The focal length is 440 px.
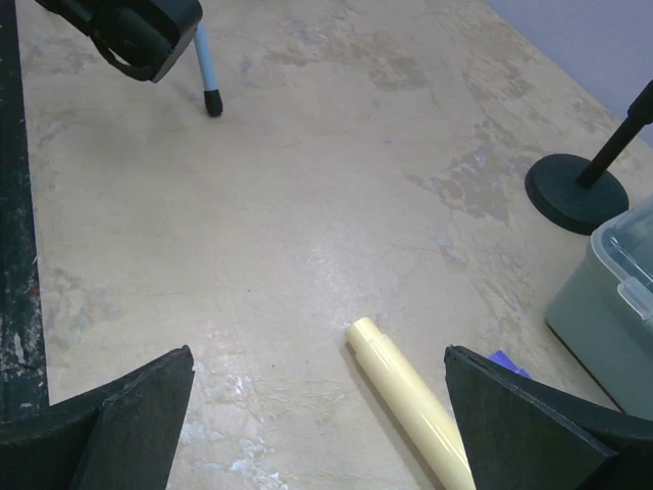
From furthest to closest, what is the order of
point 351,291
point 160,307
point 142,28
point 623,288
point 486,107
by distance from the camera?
point 486,107 > point 351,291 > point 160,307 > point 142,28 > point 623,288

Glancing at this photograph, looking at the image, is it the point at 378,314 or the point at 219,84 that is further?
the point at 219,84

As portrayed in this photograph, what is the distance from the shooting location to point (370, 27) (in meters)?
0.662

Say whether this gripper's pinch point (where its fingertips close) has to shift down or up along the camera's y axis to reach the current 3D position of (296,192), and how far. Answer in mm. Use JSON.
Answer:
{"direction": "up", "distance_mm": 91}

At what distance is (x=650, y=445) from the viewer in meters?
0.056

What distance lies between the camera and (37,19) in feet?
1.925

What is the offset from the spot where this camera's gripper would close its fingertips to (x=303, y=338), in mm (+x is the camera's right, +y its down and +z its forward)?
(-16, 38, 215)

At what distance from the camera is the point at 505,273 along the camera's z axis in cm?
42.0

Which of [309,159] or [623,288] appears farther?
[309,159]

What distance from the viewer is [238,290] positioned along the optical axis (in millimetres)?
380

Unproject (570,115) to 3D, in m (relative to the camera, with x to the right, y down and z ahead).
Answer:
(0.323, -0.170, 0.583)

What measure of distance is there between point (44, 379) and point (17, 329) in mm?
51

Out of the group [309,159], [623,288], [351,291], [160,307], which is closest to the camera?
[623,288]

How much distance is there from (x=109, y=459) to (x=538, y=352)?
36.8cm

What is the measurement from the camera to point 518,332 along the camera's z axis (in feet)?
1.260

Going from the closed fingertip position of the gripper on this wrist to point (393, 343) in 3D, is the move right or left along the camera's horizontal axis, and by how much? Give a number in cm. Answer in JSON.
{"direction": "right", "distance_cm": 5.4}

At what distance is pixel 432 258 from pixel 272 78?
1.031 feet

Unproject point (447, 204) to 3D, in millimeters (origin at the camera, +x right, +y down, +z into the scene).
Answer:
(126, -42, 464)

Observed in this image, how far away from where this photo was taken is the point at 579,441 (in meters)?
0.071

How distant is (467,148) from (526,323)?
225 millimetres

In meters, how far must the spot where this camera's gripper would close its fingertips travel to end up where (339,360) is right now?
0.214

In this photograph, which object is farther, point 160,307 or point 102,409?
point 160,307

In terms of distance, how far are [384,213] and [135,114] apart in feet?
0.987

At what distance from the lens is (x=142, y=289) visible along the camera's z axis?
0.372 meters

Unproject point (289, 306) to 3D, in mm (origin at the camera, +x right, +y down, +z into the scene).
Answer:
(-32, 52, 376)

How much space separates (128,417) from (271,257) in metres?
0.311

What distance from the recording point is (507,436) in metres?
0.098
